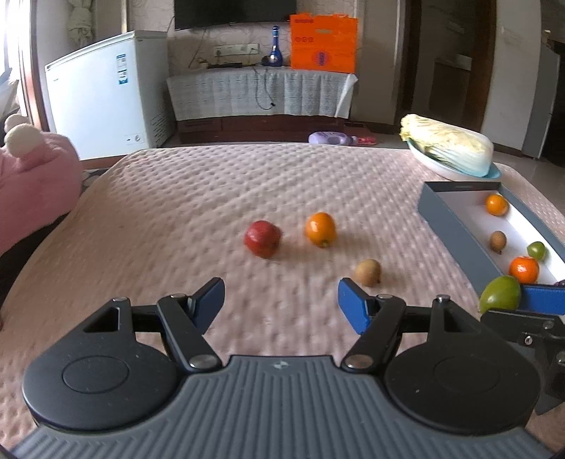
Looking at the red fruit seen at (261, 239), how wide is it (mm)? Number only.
33
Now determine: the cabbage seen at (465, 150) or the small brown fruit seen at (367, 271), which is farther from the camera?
cabbage
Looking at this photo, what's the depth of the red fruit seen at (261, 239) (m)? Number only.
0.240
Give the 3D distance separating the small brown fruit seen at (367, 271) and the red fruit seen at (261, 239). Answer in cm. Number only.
9.9
